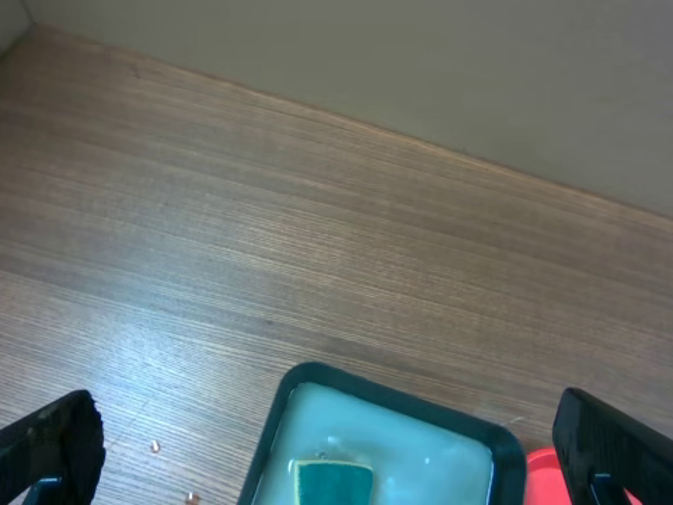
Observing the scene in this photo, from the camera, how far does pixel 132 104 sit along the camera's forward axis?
479 millimetres

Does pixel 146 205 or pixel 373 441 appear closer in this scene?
pixel 373 441

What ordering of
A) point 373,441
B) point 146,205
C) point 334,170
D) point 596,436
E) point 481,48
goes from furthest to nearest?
1. point 334,170
2. point 146,205
3. point 481,48
4. point 373,441
5. point 596,436

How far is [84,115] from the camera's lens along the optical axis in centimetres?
46.7

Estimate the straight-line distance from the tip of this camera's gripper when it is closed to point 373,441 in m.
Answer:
0.285

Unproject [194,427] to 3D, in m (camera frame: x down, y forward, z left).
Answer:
(0.135, 0.349, 0.110)

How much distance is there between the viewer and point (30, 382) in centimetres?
35.1

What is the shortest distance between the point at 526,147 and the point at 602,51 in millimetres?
120

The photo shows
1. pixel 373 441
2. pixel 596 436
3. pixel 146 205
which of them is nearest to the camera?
pixel 596 436

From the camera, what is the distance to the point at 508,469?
34.1 cm

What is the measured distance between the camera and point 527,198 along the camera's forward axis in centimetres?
47.4

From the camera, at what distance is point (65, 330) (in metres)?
0.371

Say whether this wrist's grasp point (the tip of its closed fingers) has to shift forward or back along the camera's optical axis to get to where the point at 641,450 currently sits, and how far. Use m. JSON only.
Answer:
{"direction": "back", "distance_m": 0.025}

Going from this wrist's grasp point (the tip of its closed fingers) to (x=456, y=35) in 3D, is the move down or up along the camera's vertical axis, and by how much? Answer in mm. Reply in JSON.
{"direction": "up", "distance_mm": 216}

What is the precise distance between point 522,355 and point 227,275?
270mm

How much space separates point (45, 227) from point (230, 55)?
0.249 meters

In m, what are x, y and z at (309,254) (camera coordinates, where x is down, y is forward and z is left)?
(0.002, 0.423, 0.025)

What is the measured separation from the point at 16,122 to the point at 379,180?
376mm

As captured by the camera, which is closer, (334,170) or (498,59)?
(498,59)

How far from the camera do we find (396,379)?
0.381m

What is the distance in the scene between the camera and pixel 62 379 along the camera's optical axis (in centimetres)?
35.4

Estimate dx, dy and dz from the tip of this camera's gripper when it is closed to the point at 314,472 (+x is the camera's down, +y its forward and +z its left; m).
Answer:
(0.119, 0.220, 0.013)

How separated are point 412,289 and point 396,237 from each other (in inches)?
2.13

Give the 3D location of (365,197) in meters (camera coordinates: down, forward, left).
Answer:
(-0.055, 0.456, -0.029)

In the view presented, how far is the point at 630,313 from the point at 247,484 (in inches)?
14.64

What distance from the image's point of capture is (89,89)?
0.483 metres

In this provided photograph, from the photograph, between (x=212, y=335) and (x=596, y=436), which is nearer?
(x=596, y=436)
